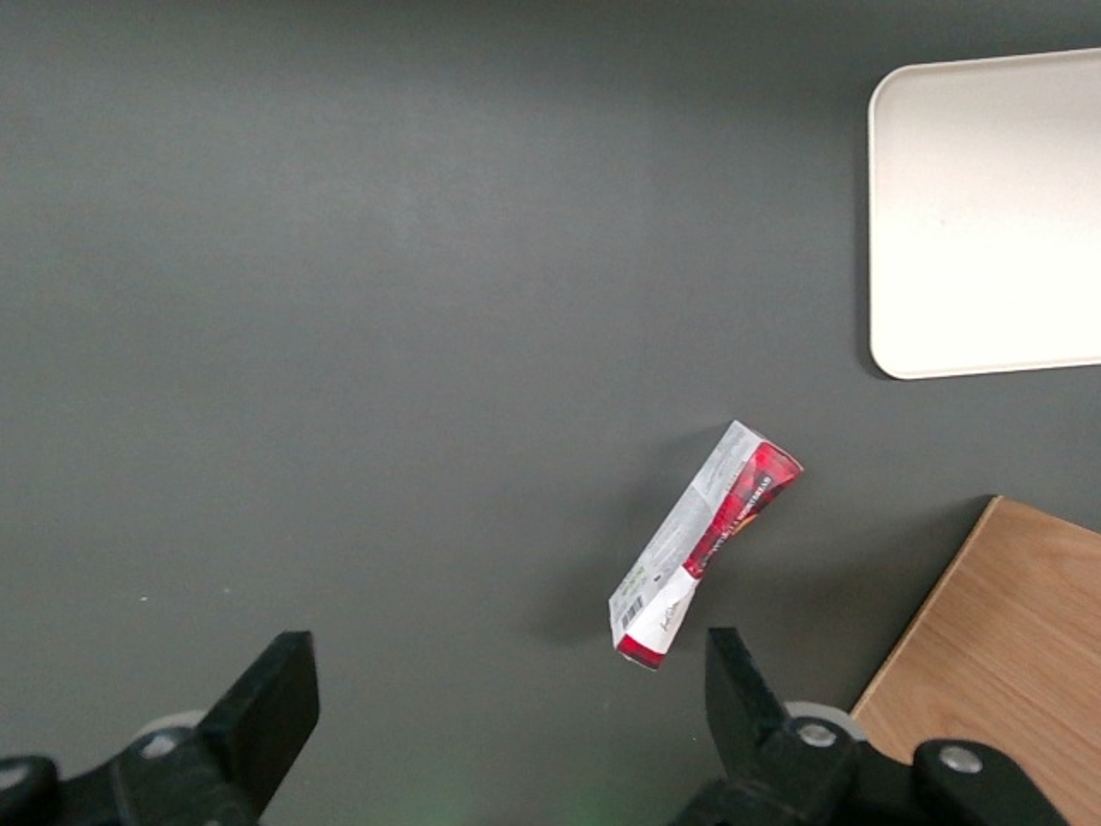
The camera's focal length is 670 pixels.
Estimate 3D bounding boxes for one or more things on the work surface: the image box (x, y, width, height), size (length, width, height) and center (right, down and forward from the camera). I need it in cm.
red and white box: [609, 422, 193, 247], [20.8, 4.6, 11.0], [12.3, 10.7, 57.7] cm

